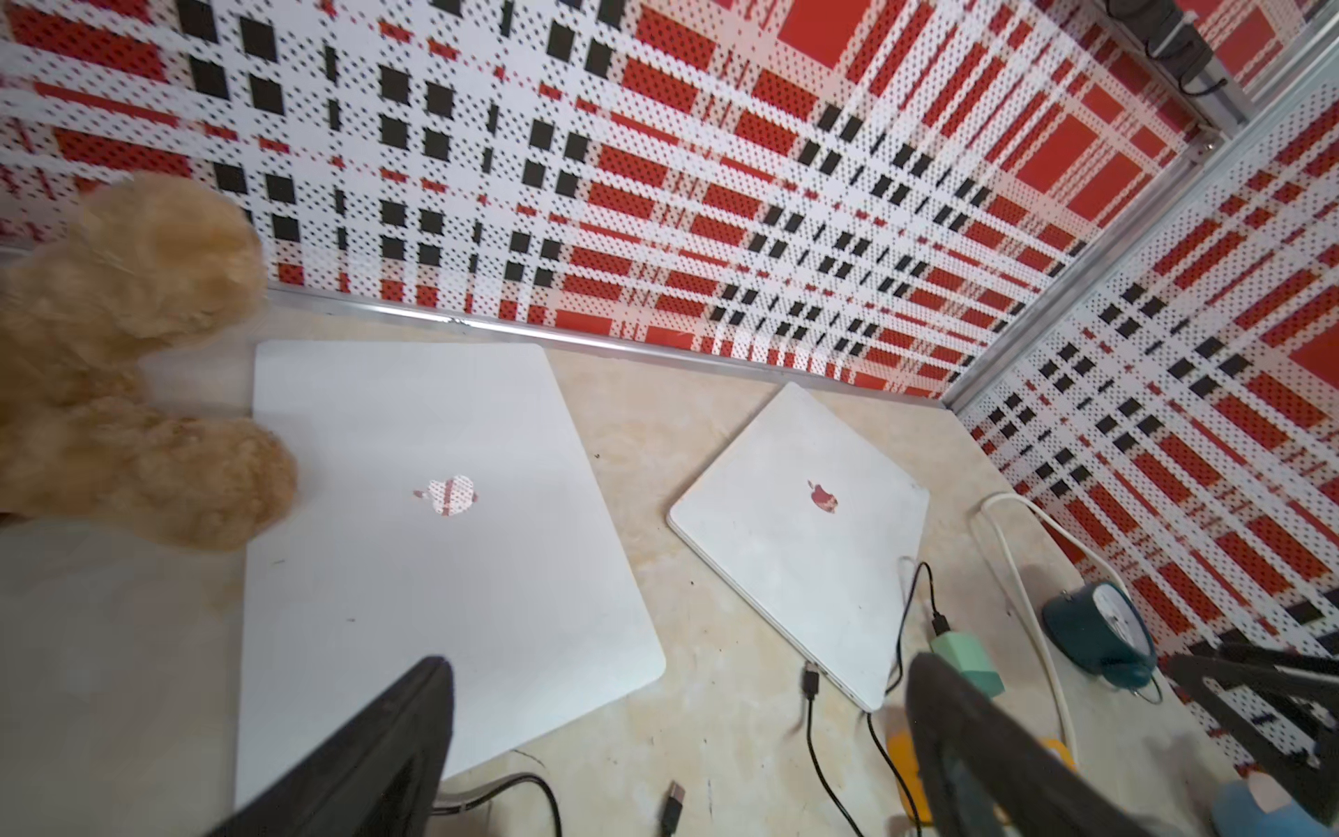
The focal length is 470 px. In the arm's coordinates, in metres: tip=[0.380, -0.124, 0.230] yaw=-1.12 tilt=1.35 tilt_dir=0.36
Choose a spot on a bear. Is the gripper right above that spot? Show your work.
Bear: at (123, 303)
Spot straight below the gripper: below the image
Offset right in the image ≈ -0.224 m
Offset up in the image ≈ 0.146 m
Image right, in the arm's axes = (cos(yaw), sin(yaw)) = (cos(-1.12), sin(-1.12)) = (0.436, -0.900)
Image up, in the arm's axes = (-sin(yaw), cos(yaw)) = (0.900, 0.436)
Move = offset right × image right + offset up × image up = -0.224 × (0.436, -0.900) + 0.146 × (0.900, 0.436) = (0.034, 0.265) m
Target = tip + move = (0.380, -0.124) + (0.034, 0.265) = (0.414, 0.141) m
Length of the move = √(0.034² + 0.265²) = 0.267 m
Lined up (within 0.02 m)? 0.267 ≥ 0.02, so no
